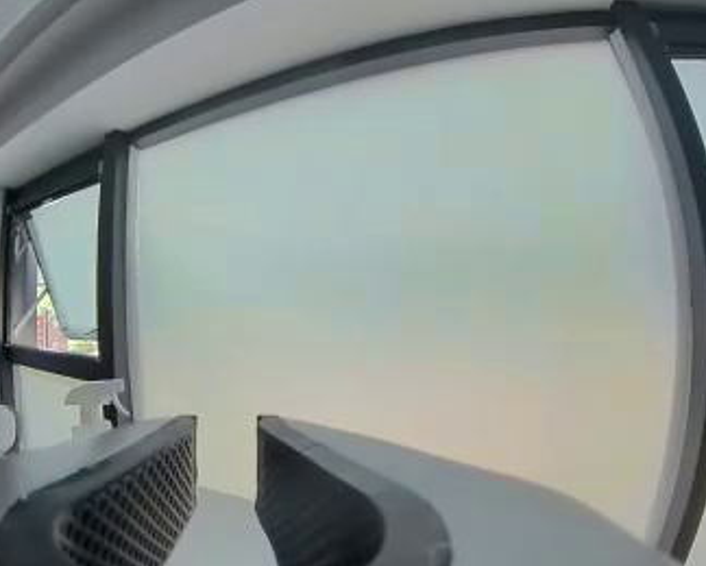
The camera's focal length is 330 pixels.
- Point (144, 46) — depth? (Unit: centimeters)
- approximately 57.1 centimeters
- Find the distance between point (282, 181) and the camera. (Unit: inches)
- approximately 34.3 inches
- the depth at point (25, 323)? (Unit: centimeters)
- approximately 106.9 centimeters
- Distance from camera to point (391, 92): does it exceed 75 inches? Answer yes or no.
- no
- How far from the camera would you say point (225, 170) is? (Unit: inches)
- approximately 35.5 inches
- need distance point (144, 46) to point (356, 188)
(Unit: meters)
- approximately 0.643 meters
